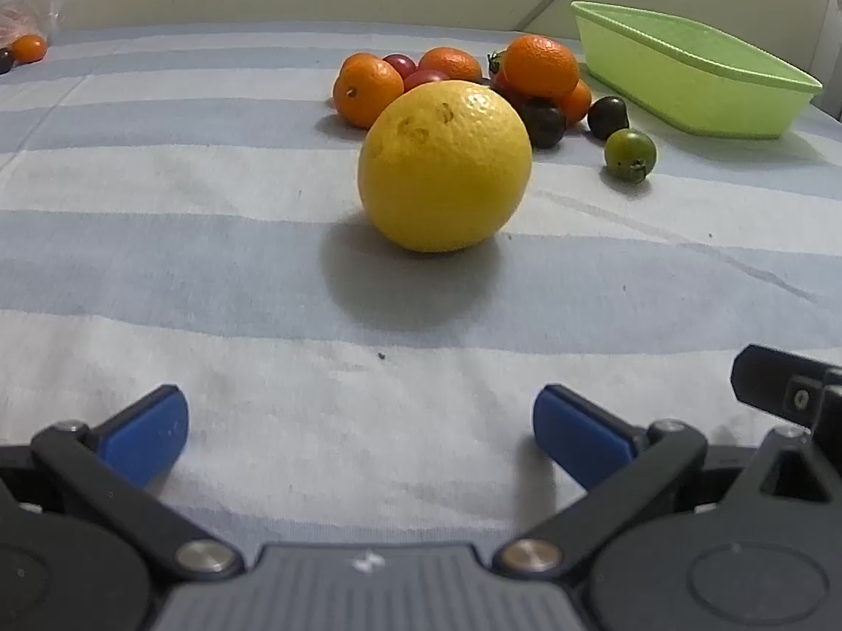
Q1. Between the green fruit located at <632, 153> and the big yellow fruit located at <447, 153>, which is tinier in actual size?
A1. The green fruit.

Q2. If the green fruit located at <632, 153> marks the destination, how far should the light green tub located at <689, 73> travel left/right, up/down and forward/back as the camera sees it? No need to be exact.
A2. Left 7 centimetres, then down 6 centimetres, then back 4 centimetres.

Q3. The big yellow fruit located at <447, 153> doesn't move. Which way, right or left, does the light green tub located at <689, 73> need to travel in the image to reach it?
A3. Left.

Q4. depth check: moving the light green tub located at <689, 73> to the big yellow fruit located at <447, 153>, does it go closer to the camera or farther from it?
A4. Closer.

